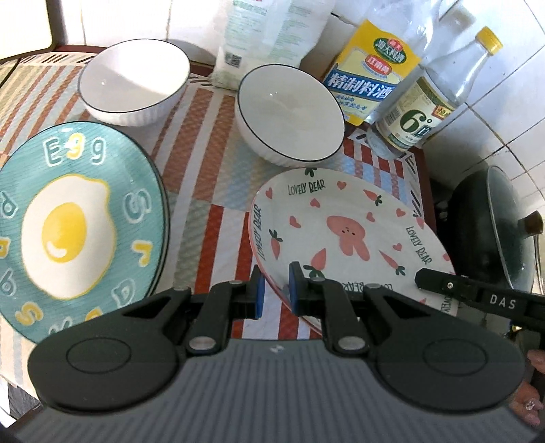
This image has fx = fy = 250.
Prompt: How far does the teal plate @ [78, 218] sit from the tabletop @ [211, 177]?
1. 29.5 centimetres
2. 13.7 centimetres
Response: 2. 13.7 centimetres

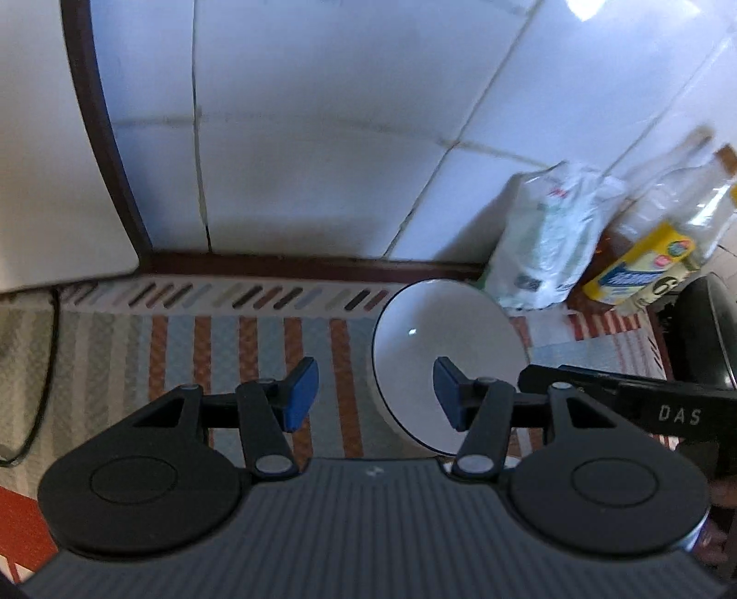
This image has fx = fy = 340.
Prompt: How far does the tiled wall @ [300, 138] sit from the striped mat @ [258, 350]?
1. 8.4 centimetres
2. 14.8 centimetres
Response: 2. 14.8 centimetres

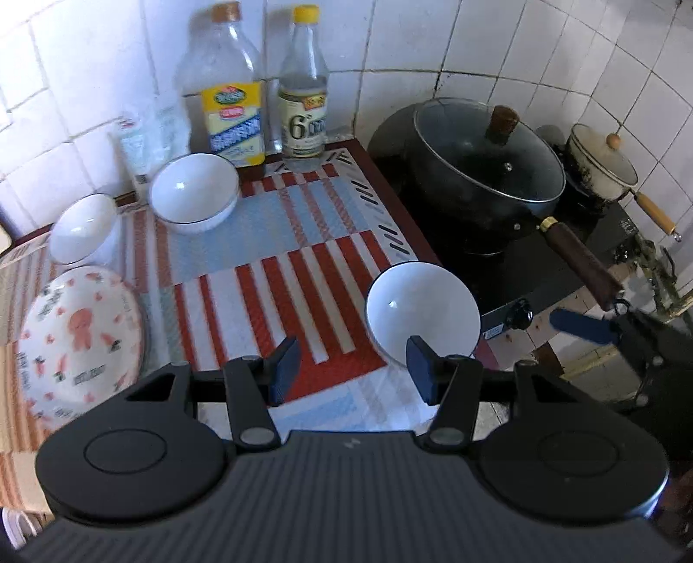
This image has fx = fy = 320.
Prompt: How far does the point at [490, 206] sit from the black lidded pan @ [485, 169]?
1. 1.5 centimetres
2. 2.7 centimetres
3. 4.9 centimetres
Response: 3. 4.9 centimetres

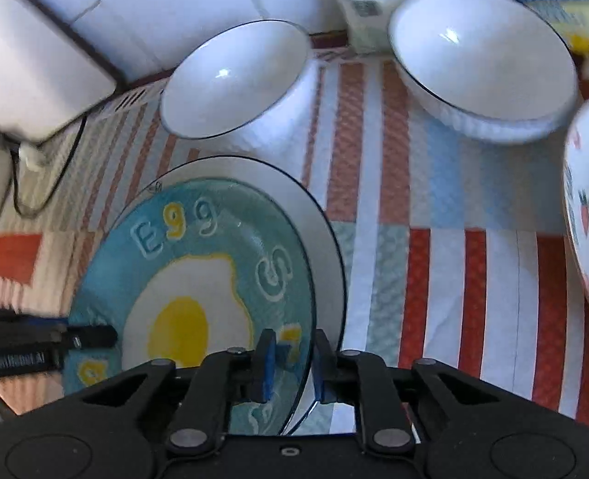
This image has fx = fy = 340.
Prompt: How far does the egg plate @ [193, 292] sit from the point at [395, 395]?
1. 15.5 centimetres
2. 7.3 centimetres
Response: 1. 15.5 centimetres

